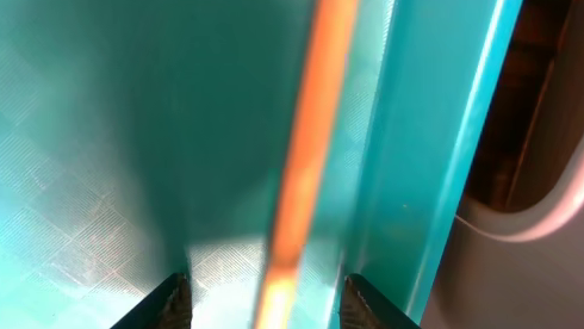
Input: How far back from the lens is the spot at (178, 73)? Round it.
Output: 8 cm.
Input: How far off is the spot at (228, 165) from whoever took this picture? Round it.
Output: 9 cm.
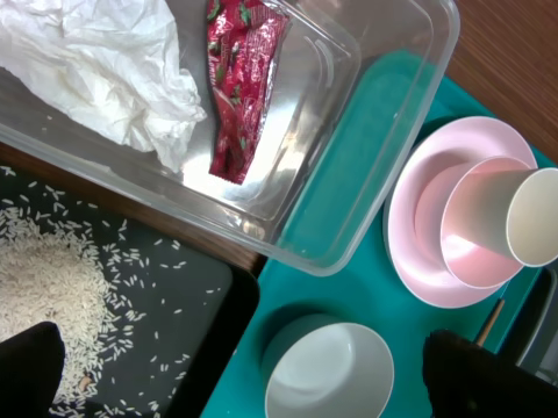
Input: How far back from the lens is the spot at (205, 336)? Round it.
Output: 32 cm.
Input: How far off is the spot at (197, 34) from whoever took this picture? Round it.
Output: 27 cm.
